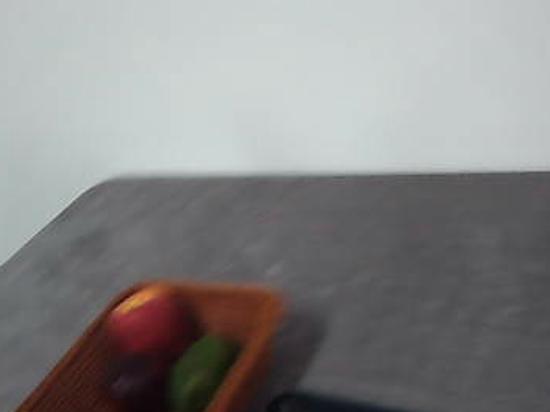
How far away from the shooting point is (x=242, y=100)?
36.05 inches

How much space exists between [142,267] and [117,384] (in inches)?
11.28

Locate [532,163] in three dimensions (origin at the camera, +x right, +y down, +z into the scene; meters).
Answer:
(0.285, -0.047, 0.793)

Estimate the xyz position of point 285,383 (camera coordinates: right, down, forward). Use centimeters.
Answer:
(0.9, 15.9, 62.1)

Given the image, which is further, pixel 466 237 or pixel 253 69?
pixel 253 69

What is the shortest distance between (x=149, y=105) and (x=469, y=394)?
613 mm

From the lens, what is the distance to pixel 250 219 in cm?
88.1

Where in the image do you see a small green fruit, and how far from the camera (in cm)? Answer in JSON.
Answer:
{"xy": [199, 375], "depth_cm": 57.4}

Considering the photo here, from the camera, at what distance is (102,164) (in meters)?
1.088

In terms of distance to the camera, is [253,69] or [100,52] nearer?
[253,69]

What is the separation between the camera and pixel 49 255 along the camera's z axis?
3.125 ft

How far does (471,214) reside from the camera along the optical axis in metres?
0.758

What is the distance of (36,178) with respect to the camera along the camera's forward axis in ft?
3.805

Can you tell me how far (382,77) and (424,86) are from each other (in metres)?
0.049

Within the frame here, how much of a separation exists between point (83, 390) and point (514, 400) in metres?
0.373

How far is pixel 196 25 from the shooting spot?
2.870 ft

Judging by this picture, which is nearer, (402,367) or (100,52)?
(402,367)

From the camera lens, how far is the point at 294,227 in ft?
2.748

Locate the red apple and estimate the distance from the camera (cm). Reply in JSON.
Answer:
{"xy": [150, 322], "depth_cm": 63.2}
